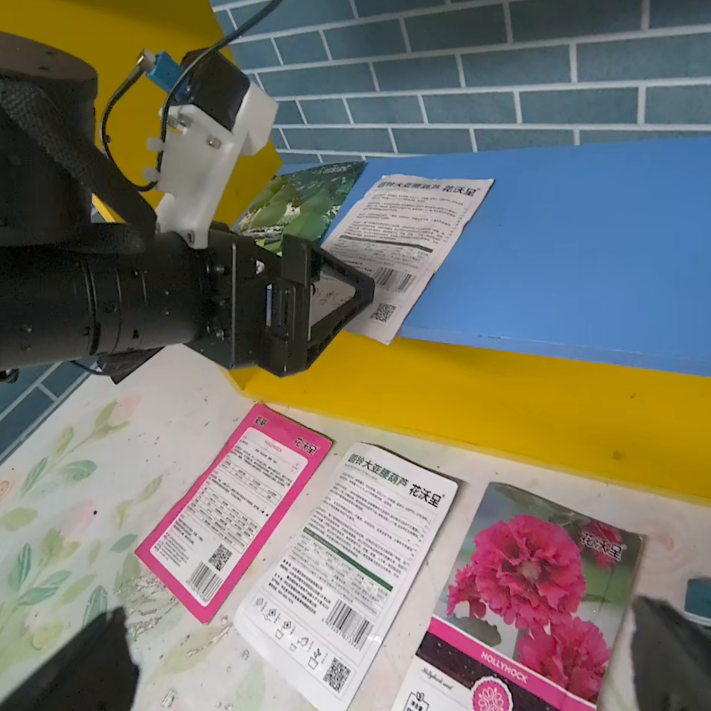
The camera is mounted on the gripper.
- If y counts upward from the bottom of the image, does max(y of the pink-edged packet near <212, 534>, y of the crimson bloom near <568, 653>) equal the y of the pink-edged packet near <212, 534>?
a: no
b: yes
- b
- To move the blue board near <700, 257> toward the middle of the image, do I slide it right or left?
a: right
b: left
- b
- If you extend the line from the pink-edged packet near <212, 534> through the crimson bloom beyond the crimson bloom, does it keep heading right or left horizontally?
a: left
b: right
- b
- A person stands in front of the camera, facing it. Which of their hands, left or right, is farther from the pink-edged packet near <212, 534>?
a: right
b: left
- b
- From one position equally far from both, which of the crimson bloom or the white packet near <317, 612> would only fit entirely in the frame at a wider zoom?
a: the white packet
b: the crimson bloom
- a
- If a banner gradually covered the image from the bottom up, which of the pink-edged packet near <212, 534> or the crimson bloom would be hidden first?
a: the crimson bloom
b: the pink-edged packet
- a
